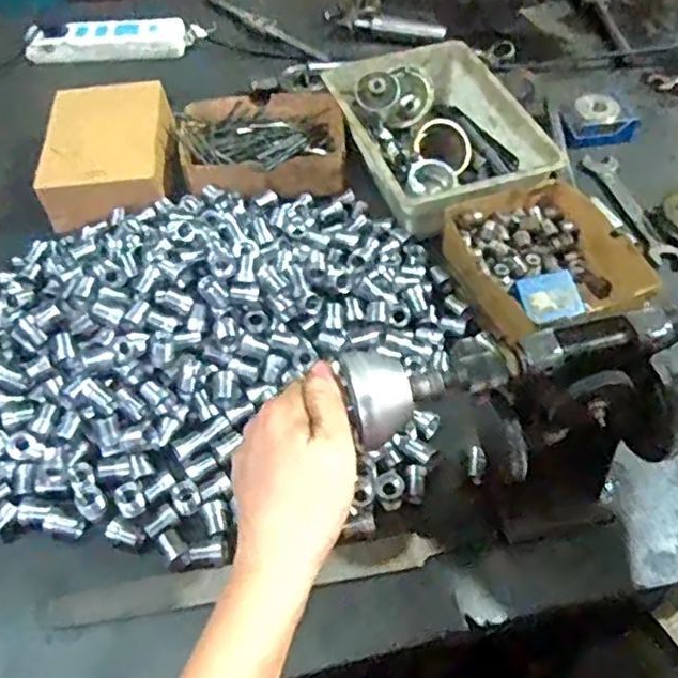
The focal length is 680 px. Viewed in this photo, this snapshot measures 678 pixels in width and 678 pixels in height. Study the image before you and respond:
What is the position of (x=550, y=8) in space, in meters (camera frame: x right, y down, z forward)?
(0.311, -0.488, 0.999)

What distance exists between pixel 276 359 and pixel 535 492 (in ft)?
0.733

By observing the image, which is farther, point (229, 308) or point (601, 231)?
point (601, 231)

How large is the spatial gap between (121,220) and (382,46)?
51.1 centimetres

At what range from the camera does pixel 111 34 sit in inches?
35.29

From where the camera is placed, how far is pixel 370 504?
1.593 feet

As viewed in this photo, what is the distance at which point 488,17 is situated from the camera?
0.986m

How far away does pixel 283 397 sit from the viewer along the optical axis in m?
0.350

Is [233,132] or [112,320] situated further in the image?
[233,132]

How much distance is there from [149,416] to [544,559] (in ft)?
1.020

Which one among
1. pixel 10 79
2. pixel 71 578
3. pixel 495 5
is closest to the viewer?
pixel 71 578

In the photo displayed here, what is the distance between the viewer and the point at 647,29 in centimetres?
94.6

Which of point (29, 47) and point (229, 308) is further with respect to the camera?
point (29, 47)

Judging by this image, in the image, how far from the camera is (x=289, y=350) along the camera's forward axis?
55.3 cm

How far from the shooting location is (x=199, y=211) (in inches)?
26.29

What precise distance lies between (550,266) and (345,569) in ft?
1.128

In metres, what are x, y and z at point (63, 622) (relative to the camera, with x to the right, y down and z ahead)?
(-0.183, 0.189, 0.453)

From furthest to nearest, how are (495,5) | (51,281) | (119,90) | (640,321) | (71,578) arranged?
(495,5), (119,90), (51,281), (71,578), (640,321)

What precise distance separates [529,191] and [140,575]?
1.581ft

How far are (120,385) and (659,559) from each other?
16.38 inches

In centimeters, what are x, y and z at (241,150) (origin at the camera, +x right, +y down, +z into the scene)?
(-10.5, -20.3, 73.1)

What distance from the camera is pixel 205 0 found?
100.9 cm

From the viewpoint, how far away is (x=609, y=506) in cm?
49.8
